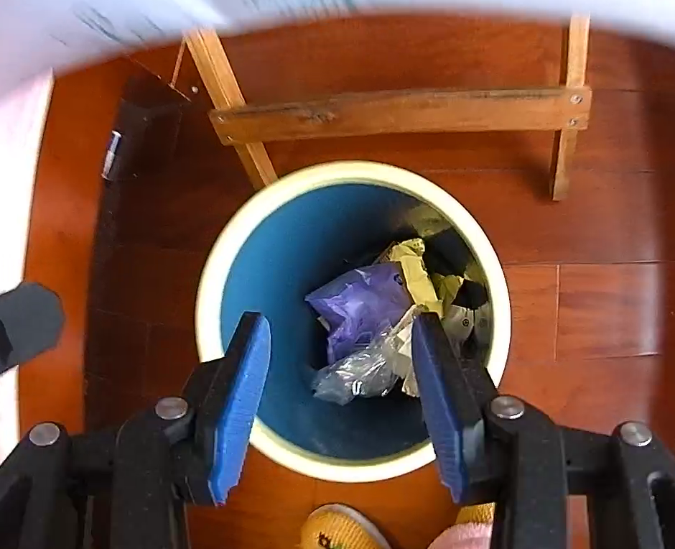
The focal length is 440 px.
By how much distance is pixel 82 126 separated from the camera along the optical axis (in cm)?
49.5

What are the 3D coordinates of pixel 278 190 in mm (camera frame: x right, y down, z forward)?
(-47, -66, 343)

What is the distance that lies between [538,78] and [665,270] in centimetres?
35.1

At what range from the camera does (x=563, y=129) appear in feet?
1.429

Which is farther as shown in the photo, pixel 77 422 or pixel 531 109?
pixel 77 422

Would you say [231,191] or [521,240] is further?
[231,191]

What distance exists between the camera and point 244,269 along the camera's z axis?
1.204ft

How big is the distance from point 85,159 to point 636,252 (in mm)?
769

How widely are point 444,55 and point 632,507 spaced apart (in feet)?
2.327

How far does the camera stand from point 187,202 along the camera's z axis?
0.718m

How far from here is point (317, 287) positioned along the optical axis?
1.568 ft

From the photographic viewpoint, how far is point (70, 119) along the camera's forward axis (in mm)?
467

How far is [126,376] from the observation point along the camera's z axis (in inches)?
28.38

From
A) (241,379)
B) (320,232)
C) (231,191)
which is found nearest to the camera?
(241,379)

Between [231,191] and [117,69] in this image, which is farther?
[231,191]

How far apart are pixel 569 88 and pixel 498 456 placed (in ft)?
1.357

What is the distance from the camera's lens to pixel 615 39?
1.784ft

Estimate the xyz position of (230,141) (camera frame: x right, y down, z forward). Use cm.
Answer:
(-13.0, -15.7, 50.8)

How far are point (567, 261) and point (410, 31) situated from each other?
44.9cm

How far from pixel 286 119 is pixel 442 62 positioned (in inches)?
12.82

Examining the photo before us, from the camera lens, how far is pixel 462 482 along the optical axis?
0.235ft

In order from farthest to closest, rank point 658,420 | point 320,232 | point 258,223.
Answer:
point 658,420
point 320,232
point 258,223

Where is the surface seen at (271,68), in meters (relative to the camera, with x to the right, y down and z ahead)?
(-0.119, -0.362, 0.722)
